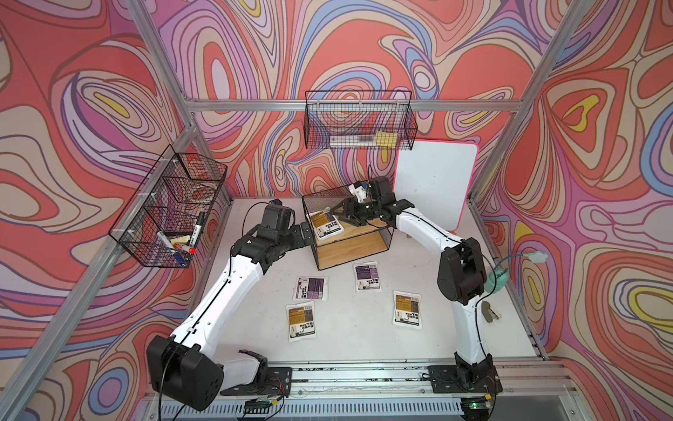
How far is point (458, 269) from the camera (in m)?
0.55
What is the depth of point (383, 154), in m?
1.10
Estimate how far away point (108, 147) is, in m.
0.62
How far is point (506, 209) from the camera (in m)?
1.02
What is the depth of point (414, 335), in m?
0.84
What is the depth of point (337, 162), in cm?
113.5
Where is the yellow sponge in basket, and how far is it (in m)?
(392, 139), 0.926 m
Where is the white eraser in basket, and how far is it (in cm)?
(359, 140), 84.4 cm
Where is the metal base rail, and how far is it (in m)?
(321, 390), 0.740 m
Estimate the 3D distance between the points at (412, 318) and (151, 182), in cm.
91.1
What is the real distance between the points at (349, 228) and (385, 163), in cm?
40.1
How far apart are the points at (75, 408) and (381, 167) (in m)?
1.16
